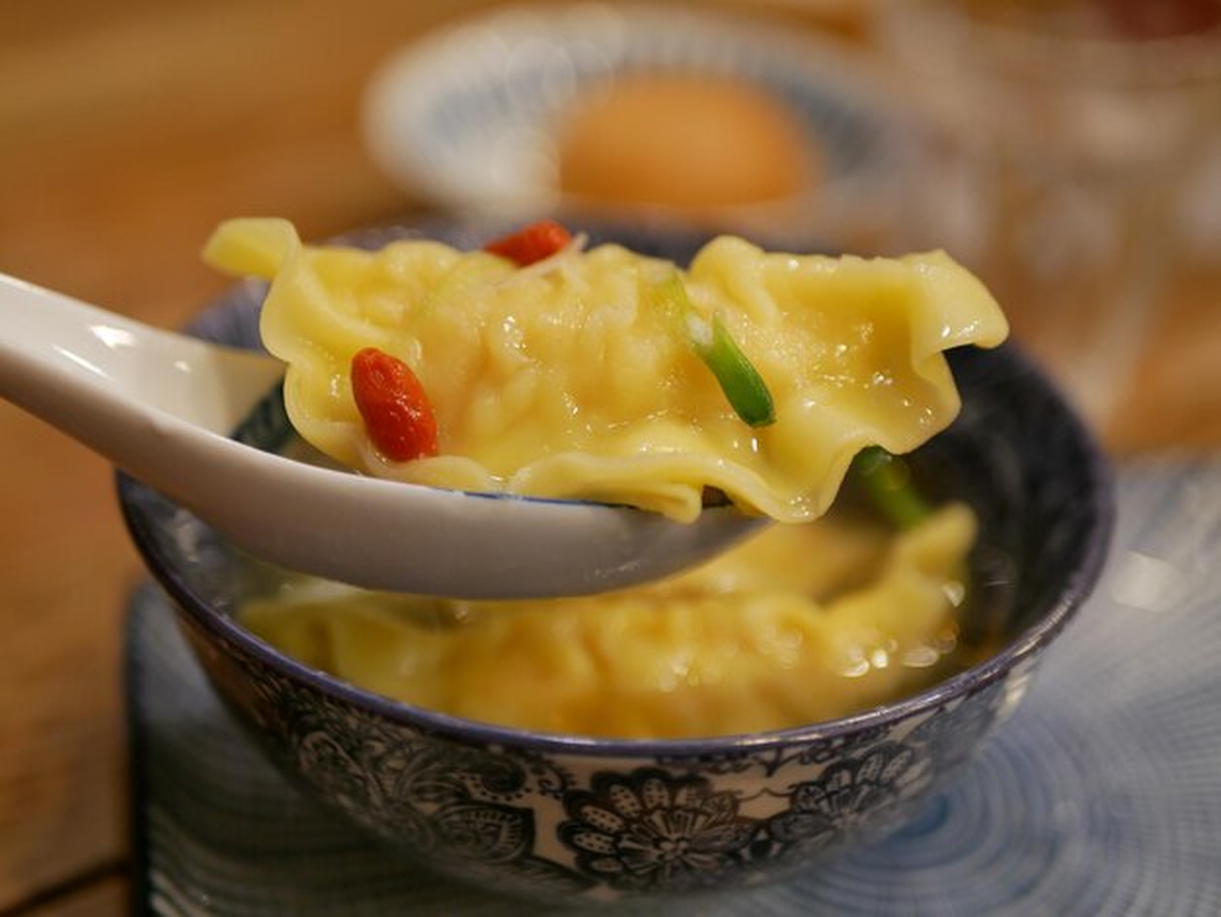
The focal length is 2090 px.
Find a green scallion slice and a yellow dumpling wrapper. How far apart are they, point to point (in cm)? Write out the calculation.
Green scallion slice: at (718, 354), depth ≈ 21.5 cm
Yellow dumpling wrapper: at (621, 365), depth ≈ 21.9 cm
Offset across the image ≈ 1.0 cm
Depth offset = 21.9 − 21.5 = 0.4 cm
Distance = √(offset across the image² + depth offset²) = √(1.0² + 0.4²) = 1.1 cm
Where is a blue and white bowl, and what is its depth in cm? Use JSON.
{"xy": [658, 787], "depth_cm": 20.4}
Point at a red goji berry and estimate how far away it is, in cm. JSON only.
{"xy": [393, 406], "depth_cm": 21.6}
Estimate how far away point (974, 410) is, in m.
0.28
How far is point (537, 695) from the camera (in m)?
0.23
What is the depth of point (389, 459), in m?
0.22
